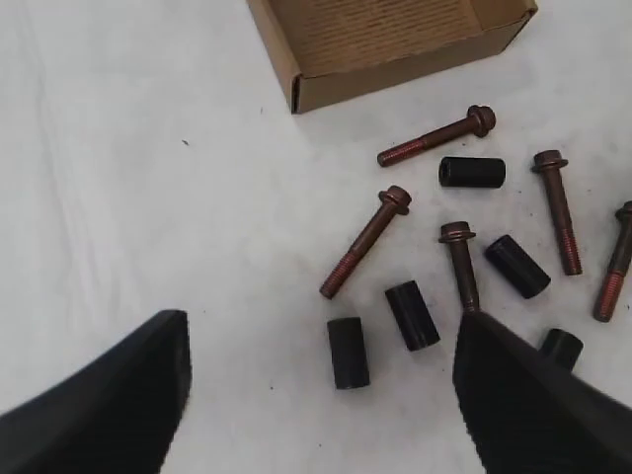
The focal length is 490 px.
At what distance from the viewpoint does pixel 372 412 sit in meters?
0.25

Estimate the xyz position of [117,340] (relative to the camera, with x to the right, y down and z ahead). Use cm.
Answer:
(-10.1, 6.3, 24.8)

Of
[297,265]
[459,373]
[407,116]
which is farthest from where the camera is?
[407,116]

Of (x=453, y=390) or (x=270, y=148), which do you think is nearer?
(x=453, y=390)

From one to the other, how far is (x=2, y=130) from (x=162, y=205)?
0.323 ft

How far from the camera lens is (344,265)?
263 millimetres

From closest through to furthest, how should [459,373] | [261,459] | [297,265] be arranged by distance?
[459,373], [261,459], [297,265]

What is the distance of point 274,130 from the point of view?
28.9 cm

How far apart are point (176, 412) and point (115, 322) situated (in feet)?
0.52

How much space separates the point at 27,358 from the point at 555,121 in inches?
12.90

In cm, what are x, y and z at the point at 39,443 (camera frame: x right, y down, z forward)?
(-3.6, 3.0, 6.4)

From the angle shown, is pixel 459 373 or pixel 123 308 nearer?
pixel 459 373

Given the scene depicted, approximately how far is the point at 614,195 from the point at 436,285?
0.13m

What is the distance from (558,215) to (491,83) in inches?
3.71

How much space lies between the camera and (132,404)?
88 millimetres

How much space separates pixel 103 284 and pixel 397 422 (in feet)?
0.55

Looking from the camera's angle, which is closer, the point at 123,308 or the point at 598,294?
the point at 123,308

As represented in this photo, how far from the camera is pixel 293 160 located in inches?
11.23

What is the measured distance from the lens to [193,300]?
25.7 cm

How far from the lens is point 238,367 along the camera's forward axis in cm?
25.0

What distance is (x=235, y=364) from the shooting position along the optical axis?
25.0cm

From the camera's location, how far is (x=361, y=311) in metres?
0.27

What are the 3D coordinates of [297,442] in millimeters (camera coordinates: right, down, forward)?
(-10, 113, 244)
